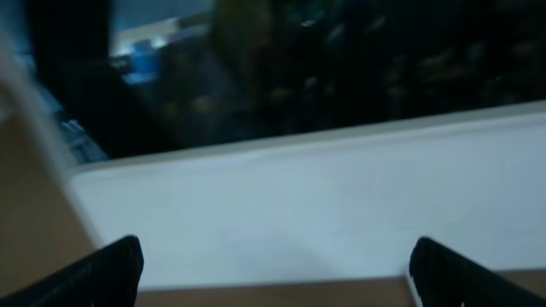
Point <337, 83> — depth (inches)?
I'd say 21.4 in.
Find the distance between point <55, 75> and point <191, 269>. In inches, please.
That's roughly 22.3 in.
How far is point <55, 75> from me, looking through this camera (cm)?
60.8 cm, roughly.
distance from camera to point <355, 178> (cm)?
Somewhere near 57.7 cm.
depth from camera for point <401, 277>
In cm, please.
Roughly 66.1 cm.
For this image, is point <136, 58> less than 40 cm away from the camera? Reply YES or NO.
NO
